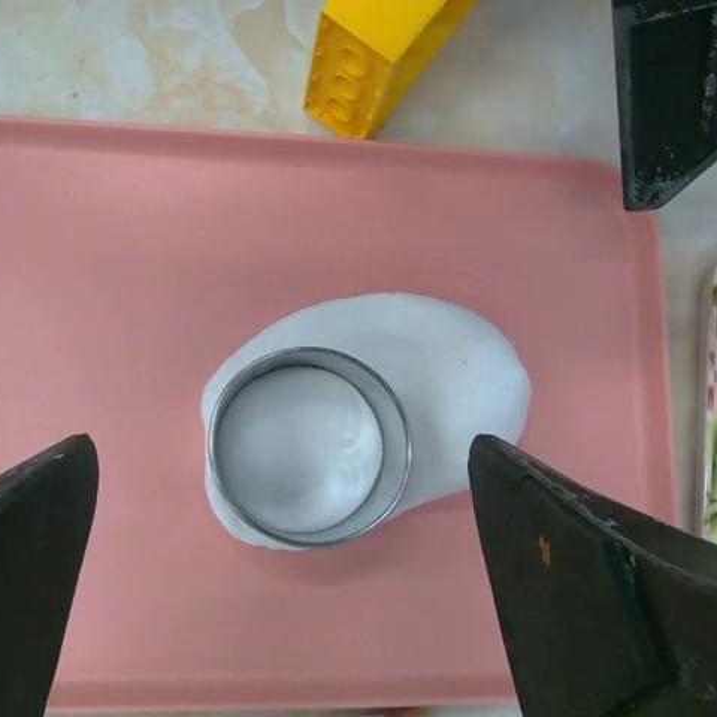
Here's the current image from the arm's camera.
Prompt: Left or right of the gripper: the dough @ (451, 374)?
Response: right

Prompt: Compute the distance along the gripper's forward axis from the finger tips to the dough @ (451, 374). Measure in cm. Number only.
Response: 7.0

